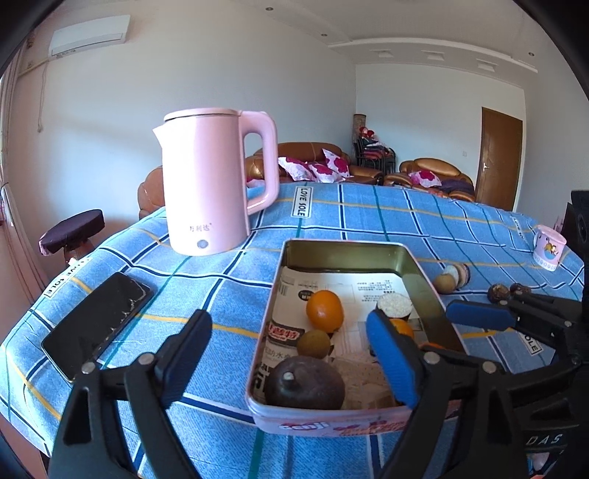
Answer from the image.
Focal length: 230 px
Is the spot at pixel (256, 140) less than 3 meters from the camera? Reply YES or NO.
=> YES
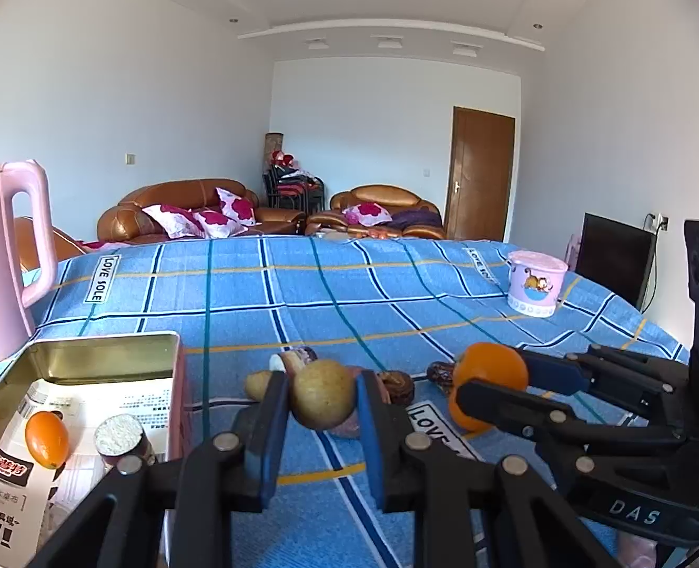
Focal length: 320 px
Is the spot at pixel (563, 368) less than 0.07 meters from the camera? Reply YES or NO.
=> NO
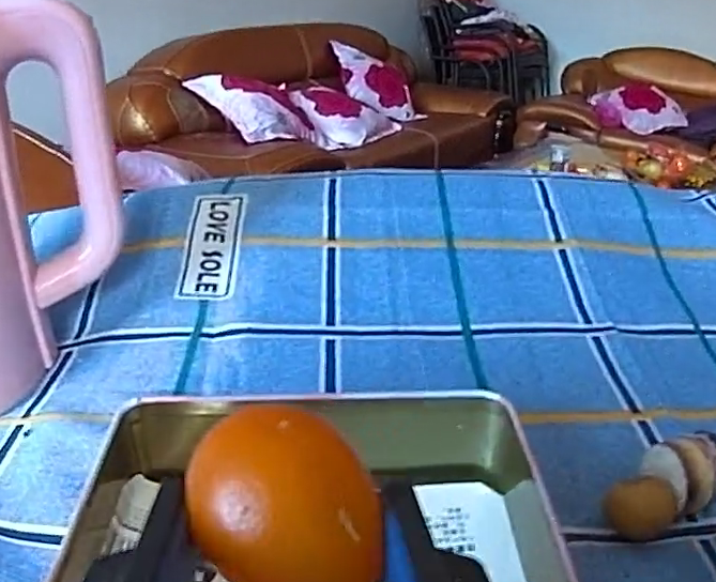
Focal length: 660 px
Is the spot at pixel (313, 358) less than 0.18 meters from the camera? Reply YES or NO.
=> NO
